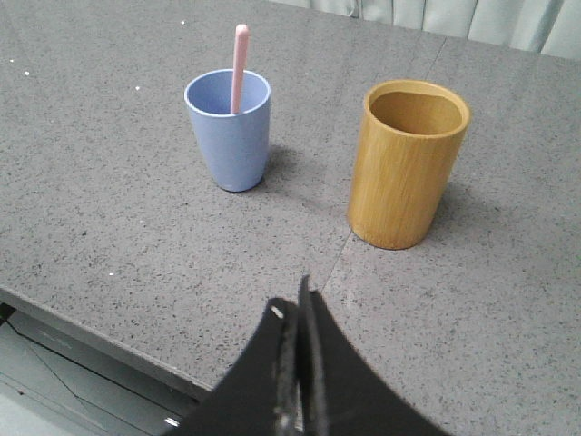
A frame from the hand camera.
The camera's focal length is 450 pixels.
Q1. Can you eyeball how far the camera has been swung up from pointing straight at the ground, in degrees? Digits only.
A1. 42

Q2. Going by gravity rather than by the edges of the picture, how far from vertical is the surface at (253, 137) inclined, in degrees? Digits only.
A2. 6

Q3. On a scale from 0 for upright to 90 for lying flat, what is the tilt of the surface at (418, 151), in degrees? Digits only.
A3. 0

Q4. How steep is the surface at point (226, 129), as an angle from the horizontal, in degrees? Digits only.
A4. 85

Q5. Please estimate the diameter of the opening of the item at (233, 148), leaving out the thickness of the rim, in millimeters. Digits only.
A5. 74

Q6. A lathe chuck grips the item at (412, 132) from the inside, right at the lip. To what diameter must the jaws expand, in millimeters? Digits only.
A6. 76

